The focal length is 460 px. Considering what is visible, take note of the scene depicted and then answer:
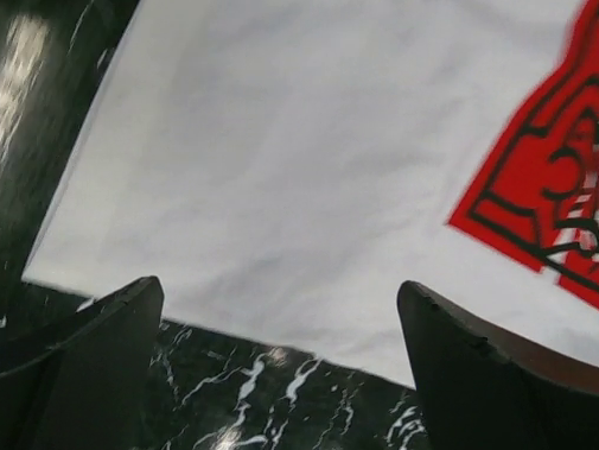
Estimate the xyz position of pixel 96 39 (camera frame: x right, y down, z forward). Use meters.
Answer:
(-0.090, -0.083, 0.203)

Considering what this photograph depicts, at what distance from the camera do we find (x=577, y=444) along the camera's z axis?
0.06 metres

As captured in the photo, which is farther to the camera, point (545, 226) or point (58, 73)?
point (545, 226)

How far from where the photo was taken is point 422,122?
27.4 centimetres

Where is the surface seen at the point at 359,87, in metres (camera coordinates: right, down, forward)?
(0.033, -0.075, 0.253)

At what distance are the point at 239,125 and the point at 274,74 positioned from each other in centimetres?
3.1

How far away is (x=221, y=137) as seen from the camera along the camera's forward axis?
237 millimetres

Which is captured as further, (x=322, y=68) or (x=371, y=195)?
(x=371, y=195)

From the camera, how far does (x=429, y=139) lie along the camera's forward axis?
280mm

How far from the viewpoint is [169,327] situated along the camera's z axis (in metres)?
0.26

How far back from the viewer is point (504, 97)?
287mm

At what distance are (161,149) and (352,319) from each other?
0.542ft

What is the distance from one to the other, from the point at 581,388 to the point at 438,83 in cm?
23.1

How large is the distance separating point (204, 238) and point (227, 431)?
14.2 cm

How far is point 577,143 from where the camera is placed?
32.0 centimetres

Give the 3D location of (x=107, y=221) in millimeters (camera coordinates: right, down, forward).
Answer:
(-98, -2, 232)

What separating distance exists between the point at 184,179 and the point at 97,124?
0.160ft

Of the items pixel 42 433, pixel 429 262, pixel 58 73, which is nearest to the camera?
pixel 42 433

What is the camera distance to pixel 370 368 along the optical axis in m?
0.33

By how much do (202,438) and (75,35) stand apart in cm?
24.9

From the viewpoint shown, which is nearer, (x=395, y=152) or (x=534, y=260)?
(x=395, y=152)

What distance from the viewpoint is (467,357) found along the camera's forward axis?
0.10m

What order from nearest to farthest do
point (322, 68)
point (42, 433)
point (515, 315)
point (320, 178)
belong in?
point (42, 433)
point (322, 68)
point (320, 178)
point (515, 315)
